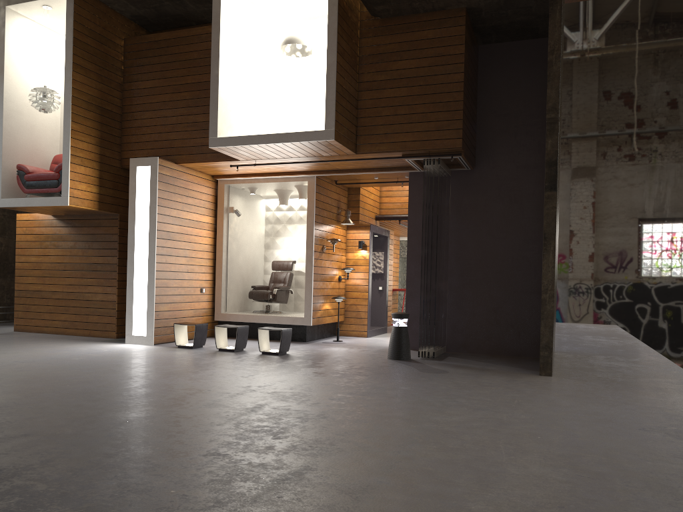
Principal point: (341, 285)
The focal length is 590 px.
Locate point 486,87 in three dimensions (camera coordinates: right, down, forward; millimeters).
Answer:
(2375, -3252, 9672)

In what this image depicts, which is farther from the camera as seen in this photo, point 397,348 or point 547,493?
point 397,348

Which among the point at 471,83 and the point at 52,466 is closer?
the point at 52,466

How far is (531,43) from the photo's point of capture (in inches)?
371

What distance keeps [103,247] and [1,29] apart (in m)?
3.96

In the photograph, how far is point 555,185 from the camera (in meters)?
7.41

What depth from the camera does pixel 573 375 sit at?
7.55 m

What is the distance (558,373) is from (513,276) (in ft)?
7.31

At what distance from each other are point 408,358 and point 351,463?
512 centimetres

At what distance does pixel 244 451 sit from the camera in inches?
150

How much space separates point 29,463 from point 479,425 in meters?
3.18

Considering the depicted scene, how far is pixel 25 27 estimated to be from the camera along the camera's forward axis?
33.7ft

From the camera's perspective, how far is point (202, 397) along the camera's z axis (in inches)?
217

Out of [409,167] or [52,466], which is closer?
[52,466]

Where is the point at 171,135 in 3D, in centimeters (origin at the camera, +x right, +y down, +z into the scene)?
(-291, -258, 1013)

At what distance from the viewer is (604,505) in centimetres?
303

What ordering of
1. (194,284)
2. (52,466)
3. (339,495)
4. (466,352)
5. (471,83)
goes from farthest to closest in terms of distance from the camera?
(194,284)
(466,352)
(471,83)
(52,466)
(339,495)

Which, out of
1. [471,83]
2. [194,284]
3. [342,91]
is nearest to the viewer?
[342,91]

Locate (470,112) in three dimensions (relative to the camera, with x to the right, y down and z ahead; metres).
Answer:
(1.98, -2.66, 9.08)

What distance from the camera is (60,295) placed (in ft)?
36.0

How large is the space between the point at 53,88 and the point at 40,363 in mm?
5960

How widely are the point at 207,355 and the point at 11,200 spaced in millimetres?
4505

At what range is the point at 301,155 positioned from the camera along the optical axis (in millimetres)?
9166
